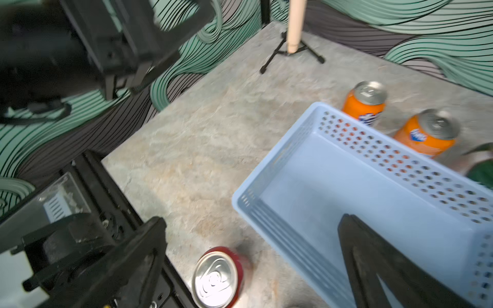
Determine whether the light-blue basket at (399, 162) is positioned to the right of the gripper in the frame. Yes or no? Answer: yes
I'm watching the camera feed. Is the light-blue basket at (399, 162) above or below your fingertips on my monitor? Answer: above
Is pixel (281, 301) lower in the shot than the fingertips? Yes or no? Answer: yes
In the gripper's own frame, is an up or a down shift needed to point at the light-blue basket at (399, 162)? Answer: down
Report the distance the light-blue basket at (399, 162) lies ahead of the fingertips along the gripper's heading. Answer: 0.203 meters
